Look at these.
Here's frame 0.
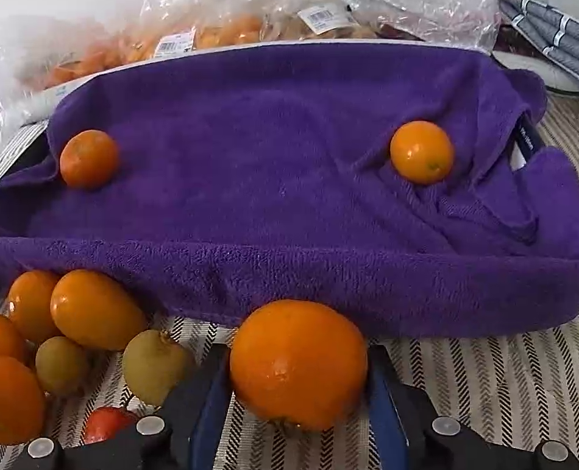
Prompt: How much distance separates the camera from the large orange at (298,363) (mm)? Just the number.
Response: 94

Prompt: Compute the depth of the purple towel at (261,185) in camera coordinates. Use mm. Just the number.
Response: 196

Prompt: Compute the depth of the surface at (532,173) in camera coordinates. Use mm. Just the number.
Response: 152

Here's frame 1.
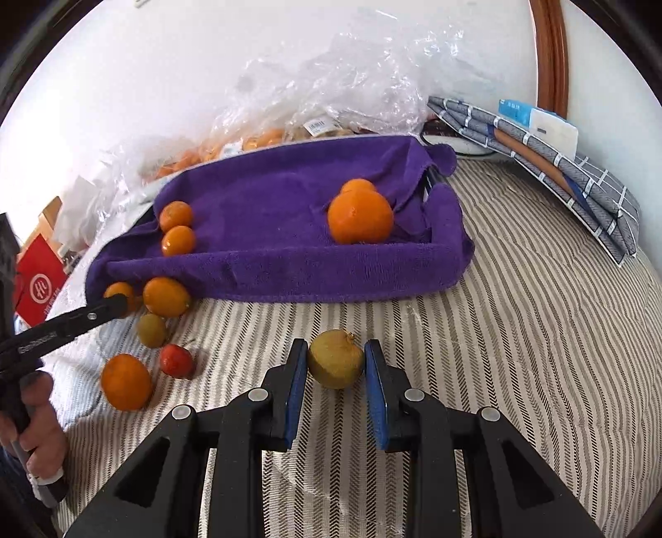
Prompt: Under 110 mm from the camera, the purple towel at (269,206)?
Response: No.

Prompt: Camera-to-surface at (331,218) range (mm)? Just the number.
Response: 162

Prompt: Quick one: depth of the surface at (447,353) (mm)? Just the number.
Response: 123

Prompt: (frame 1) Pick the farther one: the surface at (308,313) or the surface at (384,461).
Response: surface at (308,313)

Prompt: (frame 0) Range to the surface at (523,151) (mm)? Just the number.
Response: 169

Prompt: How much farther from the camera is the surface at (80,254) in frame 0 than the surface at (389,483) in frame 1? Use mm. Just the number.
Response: 53

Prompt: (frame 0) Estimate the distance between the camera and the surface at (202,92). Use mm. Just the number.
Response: 279

